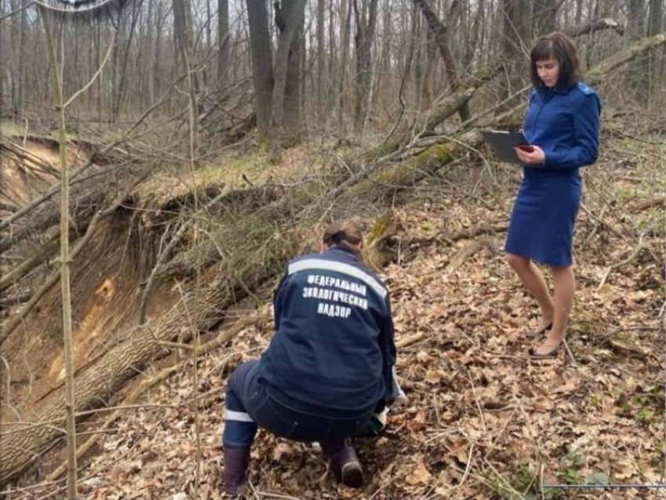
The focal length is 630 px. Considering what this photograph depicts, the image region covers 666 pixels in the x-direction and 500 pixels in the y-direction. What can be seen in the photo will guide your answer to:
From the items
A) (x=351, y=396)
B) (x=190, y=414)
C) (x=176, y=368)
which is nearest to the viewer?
(x=351, y=396)

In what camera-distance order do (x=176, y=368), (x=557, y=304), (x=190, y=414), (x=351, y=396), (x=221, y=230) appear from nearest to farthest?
(x=351, y=396), (x=557, y=304), (x=190, y=414), (x=176, y=368), (x=221, y=230)

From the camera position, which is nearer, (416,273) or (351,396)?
(351,396)

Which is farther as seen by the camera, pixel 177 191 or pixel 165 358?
pixel 177 191

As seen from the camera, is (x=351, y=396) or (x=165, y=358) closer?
(x=351, y=396)

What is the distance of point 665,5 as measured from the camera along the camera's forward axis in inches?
580

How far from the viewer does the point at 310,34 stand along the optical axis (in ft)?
59.7

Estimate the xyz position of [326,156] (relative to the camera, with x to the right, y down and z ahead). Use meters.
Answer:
(-0.09, -1.30, 8.75)

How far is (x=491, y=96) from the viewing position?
9.58 m

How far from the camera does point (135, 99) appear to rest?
885 inches

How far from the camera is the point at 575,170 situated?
3.62 meters

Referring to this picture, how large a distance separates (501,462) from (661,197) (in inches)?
171

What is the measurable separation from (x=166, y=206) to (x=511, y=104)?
16.8 ft

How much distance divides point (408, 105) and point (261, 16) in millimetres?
3560

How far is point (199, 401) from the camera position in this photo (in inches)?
191

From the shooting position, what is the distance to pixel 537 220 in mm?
3684

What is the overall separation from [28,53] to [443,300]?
80.4 feet

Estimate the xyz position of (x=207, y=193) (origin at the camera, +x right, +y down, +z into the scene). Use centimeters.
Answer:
(-176, -78, 883)

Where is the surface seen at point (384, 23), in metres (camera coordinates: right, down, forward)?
(1.39, -6.13, 17.03)

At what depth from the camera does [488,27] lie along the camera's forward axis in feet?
38.2

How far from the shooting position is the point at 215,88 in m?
13.5

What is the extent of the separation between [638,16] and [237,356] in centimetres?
1073

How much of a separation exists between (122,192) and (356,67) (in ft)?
24.3
